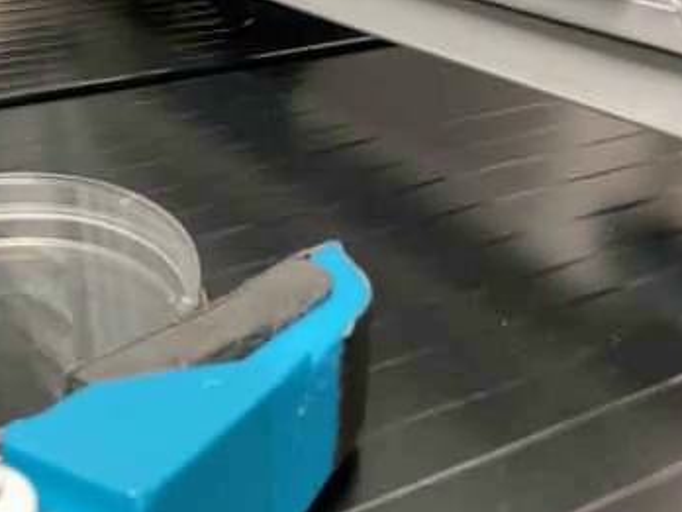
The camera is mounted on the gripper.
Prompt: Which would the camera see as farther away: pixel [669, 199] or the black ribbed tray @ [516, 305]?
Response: Pixel [669, 199] sits farther back.

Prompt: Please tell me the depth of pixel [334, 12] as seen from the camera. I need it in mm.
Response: Close to 287 millimeters.

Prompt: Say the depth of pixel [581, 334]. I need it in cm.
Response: About 20.4 centimeters from the camera.

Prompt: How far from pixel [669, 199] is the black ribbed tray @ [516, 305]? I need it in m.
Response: About 0.078 meters, straight-line.

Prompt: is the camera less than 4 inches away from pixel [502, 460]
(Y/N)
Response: N

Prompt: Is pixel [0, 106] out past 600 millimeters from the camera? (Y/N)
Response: N

